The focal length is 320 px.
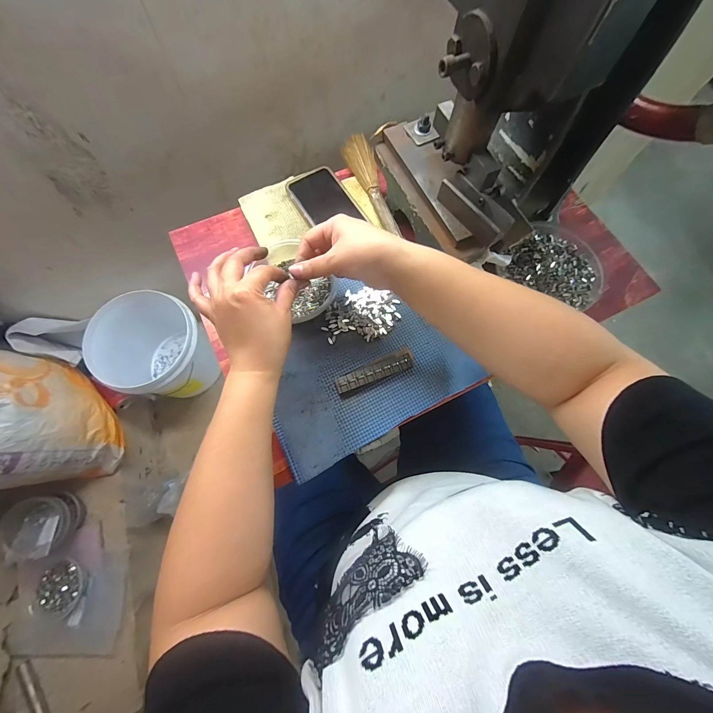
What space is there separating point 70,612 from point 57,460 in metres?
0.35

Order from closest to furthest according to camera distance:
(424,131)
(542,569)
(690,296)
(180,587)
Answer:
(542,569)
(180,587)
(424,131)
(690,296)

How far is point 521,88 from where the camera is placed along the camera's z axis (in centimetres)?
26.9

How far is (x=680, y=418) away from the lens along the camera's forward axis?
0.22 metres

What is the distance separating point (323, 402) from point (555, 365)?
0.25 metres

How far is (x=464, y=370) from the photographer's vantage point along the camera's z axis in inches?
16.14

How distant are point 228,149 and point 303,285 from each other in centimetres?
41.9

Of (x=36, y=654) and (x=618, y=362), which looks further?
(x=36, y=654)

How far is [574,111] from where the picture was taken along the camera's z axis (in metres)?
0.33

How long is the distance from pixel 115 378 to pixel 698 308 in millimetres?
2108

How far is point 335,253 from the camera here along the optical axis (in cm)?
30.8

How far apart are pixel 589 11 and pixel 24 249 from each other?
949 mm

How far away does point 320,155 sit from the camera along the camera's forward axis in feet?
2.10

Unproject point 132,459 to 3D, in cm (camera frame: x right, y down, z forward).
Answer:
(-63.6, 29.2, 90.7)

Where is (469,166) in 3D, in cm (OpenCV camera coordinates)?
(13.1, -22.0, 37.1)

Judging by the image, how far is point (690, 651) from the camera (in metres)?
0.15

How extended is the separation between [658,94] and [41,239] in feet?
4.30

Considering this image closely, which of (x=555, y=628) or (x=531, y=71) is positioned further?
(x=531, y=71)

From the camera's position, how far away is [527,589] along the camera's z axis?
7.91 inches

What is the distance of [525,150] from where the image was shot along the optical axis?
0.39 meters

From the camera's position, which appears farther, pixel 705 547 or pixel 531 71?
pixel 531 71

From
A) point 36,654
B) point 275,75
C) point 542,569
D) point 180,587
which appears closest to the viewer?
point 542,569

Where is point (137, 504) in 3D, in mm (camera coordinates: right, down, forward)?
(-609, 410, 887)
